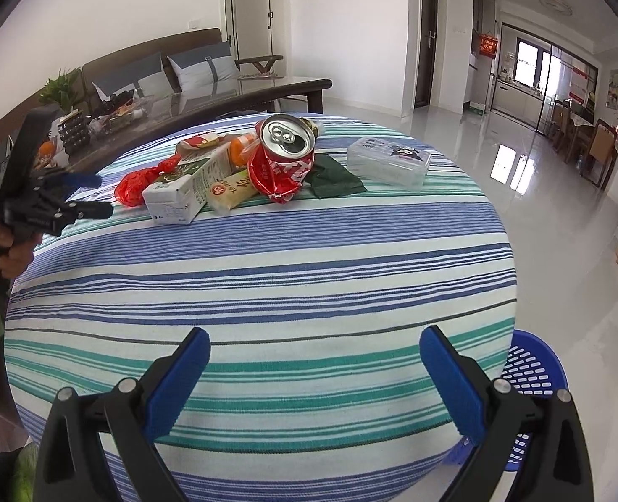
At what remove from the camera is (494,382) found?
6.0 cm

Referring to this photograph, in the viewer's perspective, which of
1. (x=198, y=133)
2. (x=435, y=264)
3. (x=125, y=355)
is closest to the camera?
(x=125, y=355)

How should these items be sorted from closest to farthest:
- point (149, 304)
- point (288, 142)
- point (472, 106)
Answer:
point (149, 304), point (288, 142), point (472, 106)

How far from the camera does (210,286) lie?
168mm

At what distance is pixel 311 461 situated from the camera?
0.089 m

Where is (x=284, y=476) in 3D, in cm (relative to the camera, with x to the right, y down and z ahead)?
(-1.2, 10.2, 8.3)

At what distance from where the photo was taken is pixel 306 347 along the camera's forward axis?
0.444ft

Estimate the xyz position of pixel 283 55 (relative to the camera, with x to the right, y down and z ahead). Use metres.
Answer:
(-0.318, -2.382, 2.470)

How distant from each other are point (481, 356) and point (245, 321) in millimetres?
147

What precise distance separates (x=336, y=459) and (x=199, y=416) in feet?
0.235

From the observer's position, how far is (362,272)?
0.175 m

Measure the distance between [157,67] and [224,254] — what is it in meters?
2.171

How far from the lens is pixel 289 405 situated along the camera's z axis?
0.111 meters

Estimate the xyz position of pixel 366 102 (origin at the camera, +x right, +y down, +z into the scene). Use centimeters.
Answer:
(59.0, -153.9, 231.4)

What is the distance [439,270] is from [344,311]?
3.21 inches

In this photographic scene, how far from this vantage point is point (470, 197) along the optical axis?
25.4 centimetres

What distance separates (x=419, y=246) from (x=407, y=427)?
0.137 m

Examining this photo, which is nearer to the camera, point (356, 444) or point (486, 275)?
point (356, 444)

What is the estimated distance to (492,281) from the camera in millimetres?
164

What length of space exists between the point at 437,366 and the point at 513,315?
10.9 centimetres

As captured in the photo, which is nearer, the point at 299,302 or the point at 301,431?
the point at 301,431

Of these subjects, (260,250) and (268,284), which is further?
(260,250)

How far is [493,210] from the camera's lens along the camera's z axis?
0.774 feet
